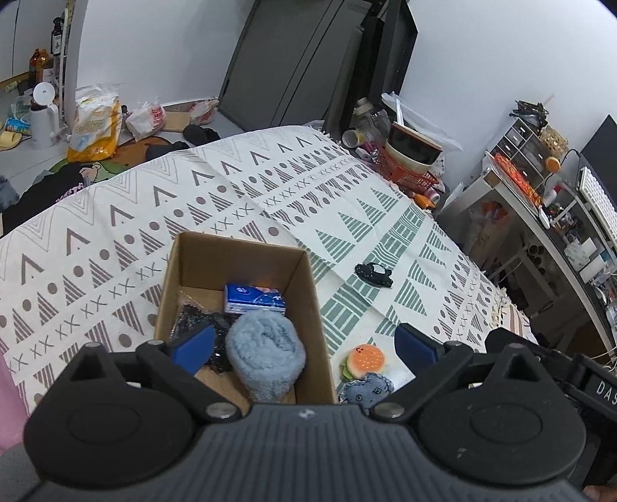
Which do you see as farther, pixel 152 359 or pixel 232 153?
pixel 232 153

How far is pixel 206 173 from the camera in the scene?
492 mm

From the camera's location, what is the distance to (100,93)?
0.799m

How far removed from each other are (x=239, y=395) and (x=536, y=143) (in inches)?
43.29

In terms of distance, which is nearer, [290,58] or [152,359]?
[152,359]

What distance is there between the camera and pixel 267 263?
0.349 metres

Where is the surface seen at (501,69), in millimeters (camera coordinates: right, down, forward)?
(744, -709, 717)

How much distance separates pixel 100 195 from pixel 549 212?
4.119 feet

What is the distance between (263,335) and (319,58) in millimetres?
1336

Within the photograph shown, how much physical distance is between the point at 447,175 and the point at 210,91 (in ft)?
4.572

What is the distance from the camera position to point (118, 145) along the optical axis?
1056mm

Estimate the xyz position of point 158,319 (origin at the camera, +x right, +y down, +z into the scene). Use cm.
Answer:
(-12.7, 5.4, 22.0)

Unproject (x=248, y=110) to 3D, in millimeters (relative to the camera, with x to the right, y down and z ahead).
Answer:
(-334, -853, 1493)

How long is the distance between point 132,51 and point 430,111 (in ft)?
4.335

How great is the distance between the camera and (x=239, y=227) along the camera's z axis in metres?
0.450

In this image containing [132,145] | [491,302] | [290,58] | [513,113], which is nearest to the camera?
[491,302]

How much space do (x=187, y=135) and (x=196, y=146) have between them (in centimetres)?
10.2

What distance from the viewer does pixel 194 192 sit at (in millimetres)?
457

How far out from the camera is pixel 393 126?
0.711 meters

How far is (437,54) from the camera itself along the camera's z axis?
0.841 metres

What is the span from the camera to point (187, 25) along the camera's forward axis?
0.955m

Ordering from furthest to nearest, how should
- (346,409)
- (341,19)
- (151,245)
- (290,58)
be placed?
(290,58) → (341,19) → (151,245) → (346,409)

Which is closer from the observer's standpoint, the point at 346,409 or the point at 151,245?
the point at 346,409
